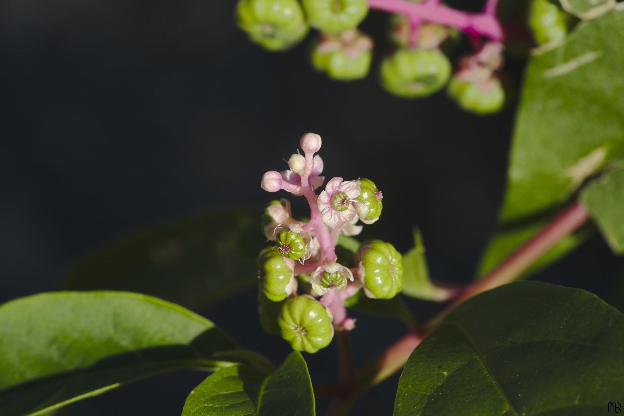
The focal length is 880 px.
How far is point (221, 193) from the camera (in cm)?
18.8
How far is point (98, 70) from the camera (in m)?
0.186
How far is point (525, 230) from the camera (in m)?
0.127
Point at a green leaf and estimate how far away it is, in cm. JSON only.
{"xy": [179, 260], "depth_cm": 14.1}
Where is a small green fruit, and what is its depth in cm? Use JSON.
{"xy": [415, 72], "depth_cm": 11.3}
